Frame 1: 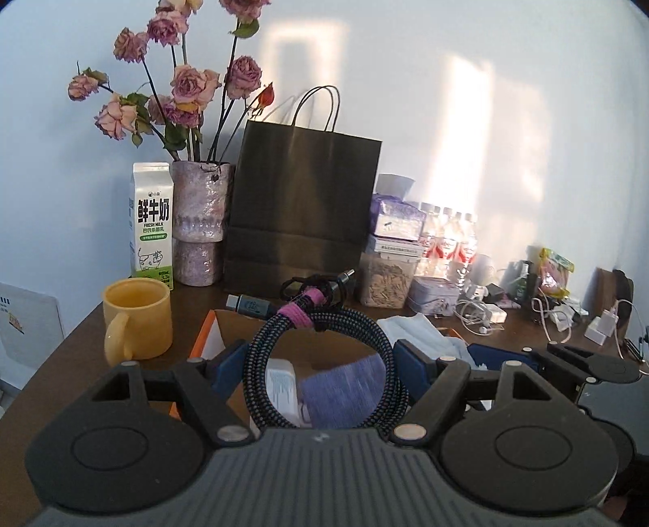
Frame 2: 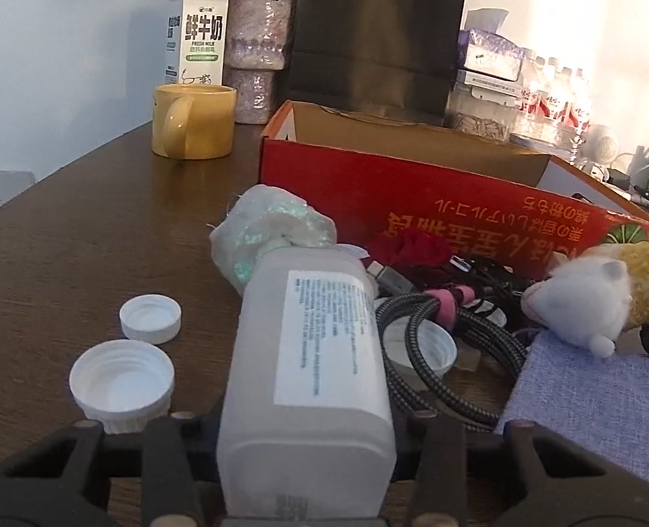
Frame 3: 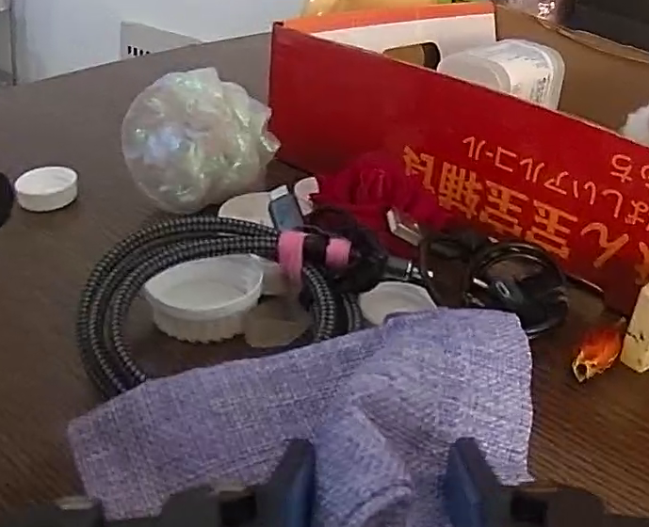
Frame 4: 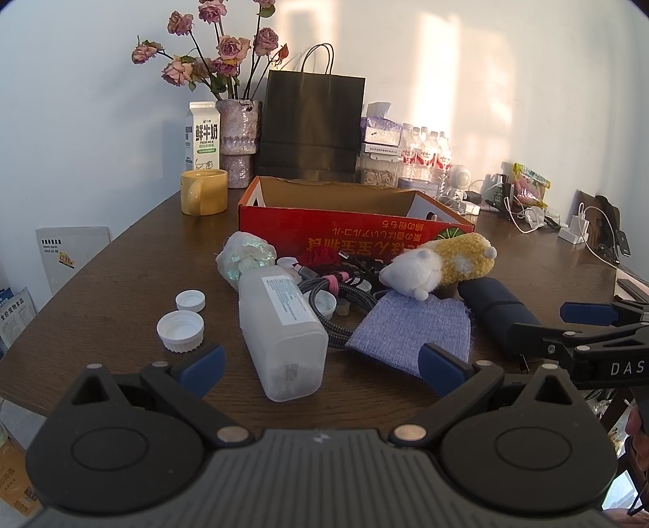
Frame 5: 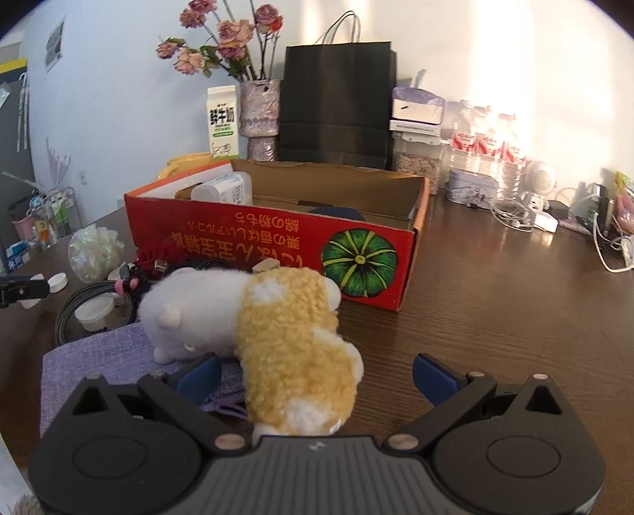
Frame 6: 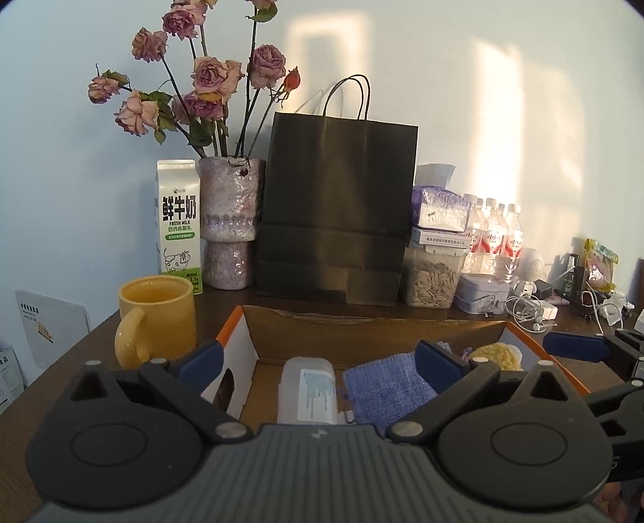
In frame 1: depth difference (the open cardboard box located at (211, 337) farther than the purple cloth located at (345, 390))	0.05 m
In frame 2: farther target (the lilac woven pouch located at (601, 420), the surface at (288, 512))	the lilac woven pouch located at (601, 420)
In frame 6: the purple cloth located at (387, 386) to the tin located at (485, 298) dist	0.41 m
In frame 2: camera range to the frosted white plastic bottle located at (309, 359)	0.10 m
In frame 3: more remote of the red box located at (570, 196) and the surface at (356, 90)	the surface at (356, 90)
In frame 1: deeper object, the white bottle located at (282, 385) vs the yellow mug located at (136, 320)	the yellow mug
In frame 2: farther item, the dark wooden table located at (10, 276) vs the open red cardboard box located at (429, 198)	the open red cardboard box
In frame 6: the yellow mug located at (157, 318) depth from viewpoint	0.29 m
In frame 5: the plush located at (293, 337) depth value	0.13 m
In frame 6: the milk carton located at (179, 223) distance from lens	0.45 m
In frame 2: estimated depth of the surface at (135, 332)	0.19 m
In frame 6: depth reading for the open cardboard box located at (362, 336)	0.32 m
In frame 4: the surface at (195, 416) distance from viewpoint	0.06 m
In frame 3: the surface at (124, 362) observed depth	0.20 m
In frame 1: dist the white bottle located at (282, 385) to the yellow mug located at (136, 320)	0.20 m
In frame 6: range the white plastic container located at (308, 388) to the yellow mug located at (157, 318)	0.19 m
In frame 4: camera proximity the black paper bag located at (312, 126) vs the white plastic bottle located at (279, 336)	the white plastic bottle
